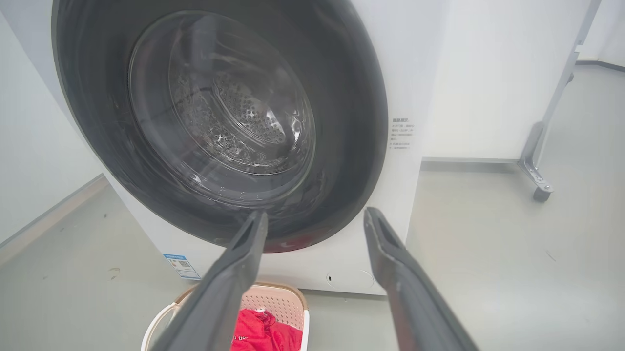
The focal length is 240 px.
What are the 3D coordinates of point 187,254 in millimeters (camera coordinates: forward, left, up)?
(587, 307, -147)

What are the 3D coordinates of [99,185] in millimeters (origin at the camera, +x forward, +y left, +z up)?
(1074, 980, 40)

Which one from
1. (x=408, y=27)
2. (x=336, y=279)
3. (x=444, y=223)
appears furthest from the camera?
(x=444, y=223)

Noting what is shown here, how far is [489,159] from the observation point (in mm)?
953

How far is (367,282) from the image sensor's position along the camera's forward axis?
21.77 inches

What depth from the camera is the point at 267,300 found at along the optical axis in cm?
53.0

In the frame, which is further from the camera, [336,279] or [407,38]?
[336,279]

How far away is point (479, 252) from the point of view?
2.232 ft

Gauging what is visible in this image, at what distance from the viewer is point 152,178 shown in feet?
1.33

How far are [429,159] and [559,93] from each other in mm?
457

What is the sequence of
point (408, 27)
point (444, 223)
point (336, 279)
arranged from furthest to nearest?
1. point (444, 223)
2. point (336, 279)
3. point (408, 27)

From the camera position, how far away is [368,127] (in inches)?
11.57

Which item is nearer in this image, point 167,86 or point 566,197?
point 167,86

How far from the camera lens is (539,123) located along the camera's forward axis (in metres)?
0.84

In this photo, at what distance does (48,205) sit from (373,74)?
51.35 inches

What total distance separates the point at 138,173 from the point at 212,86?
0.624 ft

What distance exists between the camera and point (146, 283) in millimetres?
707

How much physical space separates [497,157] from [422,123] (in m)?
0.87

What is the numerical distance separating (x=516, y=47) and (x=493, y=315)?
78.6cm

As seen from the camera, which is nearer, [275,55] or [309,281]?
[275,55]

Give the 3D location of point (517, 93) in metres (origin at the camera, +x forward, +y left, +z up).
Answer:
(0.792, -0.699, 0.345)

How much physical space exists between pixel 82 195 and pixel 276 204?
43.59 inches

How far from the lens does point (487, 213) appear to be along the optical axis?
79.4 centimetres
